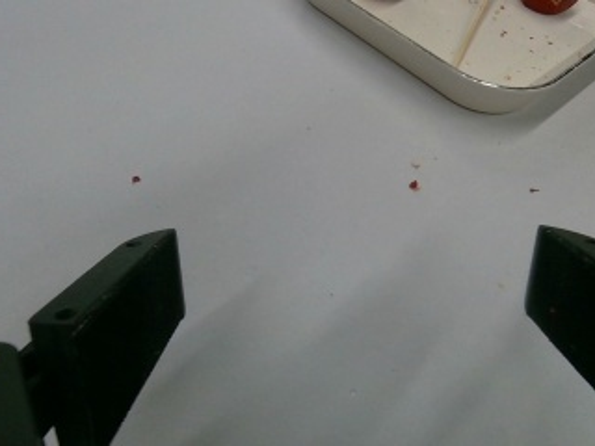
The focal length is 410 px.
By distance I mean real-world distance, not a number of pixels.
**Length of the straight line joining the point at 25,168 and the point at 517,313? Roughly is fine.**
0.18 m.

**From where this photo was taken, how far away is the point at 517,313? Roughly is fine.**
0.12 m.

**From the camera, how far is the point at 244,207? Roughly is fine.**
0.14 m.

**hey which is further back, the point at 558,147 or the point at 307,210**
The point at 558,147.

